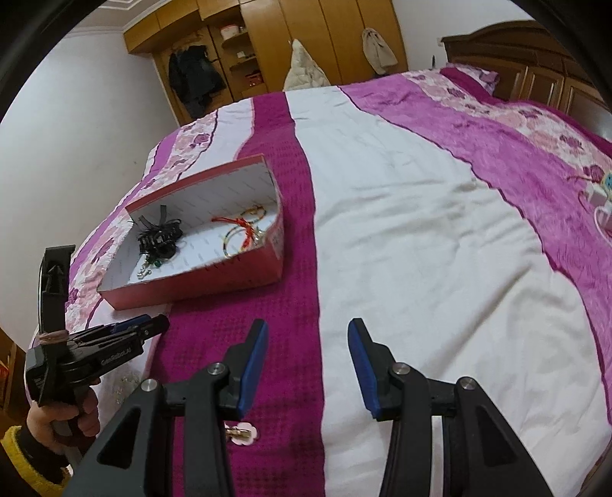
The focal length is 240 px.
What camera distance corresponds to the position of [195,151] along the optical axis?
2.793ft

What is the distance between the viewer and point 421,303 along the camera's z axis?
17.1 centimetres

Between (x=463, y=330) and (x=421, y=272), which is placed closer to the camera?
(x=463, y=330)

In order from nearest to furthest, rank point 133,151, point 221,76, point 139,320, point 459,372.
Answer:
point 459,372
point 139,320
point 133,151
point 221,76

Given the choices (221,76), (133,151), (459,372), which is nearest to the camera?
(459,372)

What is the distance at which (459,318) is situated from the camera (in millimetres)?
148

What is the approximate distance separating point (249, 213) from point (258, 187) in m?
0.043

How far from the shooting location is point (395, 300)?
0.181 meters

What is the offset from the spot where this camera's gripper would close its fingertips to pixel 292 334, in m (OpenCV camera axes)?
(-0.012, 0.020, 0.055)

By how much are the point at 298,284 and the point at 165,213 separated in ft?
0.875

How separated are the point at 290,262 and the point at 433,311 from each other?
14.9 centimetres

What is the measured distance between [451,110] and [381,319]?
3.041 ft

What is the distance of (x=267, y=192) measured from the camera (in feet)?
1.078

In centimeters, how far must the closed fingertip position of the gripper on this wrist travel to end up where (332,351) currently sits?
5.0

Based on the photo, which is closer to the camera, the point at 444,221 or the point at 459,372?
the point at 459,372

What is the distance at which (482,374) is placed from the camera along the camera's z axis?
114mm

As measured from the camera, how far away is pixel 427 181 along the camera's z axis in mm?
289

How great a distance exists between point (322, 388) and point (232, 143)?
2.826 ft

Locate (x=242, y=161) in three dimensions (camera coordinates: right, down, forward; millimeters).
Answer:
(-85, -140, 284)

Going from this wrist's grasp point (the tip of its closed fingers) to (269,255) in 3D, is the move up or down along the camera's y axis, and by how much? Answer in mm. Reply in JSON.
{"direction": "up", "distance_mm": 46}

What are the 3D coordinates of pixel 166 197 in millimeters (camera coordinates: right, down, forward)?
(-221, -108, 313)

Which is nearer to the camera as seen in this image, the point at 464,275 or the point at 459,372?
the point at 459,372

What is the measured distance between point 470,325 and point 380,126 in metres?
0.567

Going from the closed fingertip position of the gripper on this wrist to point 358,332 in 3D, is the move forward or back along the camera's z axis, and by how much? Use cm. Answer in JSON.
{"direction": "back", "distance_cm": 2.6}

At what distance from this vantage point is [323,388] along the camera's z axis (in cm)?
14.8

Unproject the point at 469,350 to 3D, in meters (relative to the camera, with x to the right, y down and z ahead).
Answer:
(0.116, 0.060, 0.130)

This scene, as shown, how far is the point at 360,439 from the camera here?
116 mm
